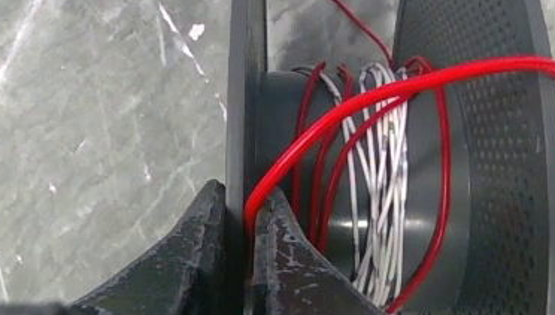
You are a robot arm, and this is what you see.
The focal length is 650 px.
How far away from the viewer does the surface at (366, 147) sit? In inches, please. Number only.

7.2

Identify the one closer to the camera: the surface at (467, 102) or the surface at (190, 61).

surface at (467, 102)

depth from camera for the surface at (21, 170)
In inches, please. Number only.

12.6

